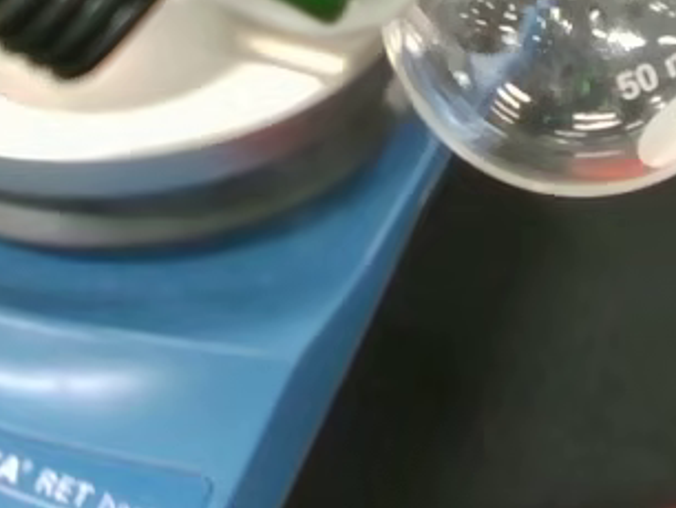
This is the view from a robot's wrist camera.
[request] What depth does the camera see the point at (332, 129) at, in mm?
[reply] About 294 mm
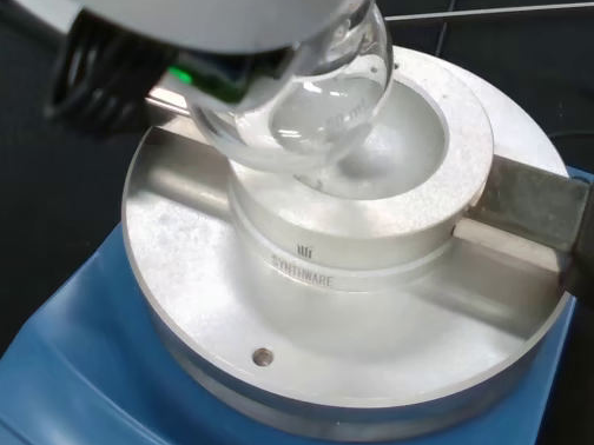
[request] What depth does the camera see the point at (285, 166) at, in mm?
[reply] About 182 mm
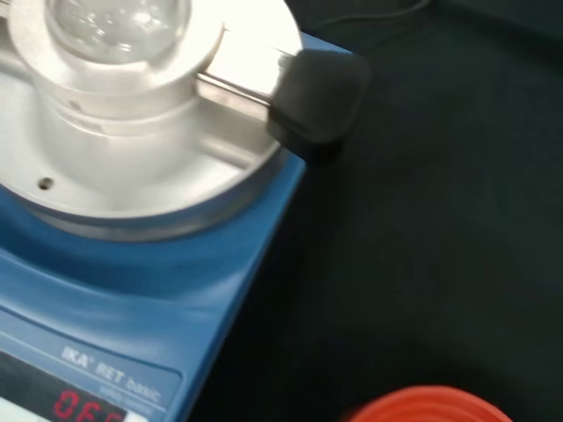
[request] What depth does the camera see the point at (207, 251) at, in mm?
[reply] About 228 mm
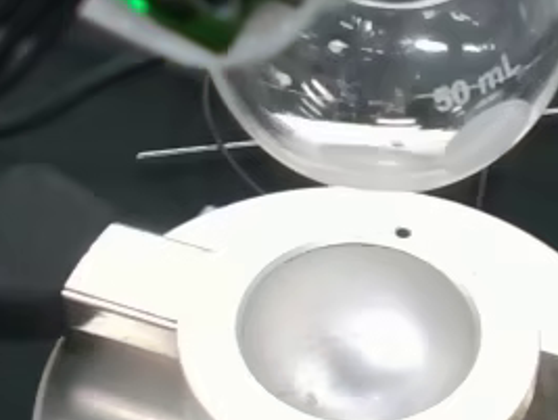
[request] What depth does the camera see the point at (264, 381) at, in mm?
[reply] About 269 mm
